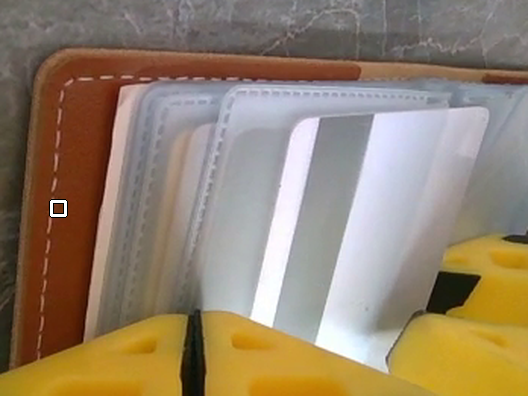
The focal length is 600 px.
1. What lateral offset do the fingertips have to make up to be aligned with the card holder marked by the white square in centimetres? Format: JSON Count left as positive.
{"left_cm": 1.8}
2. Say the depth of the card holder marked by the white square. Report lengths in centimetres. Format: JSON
{"result_cm": 7.9}
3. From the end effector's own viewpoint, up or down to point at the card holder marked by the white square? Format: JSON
{"result": "up"}
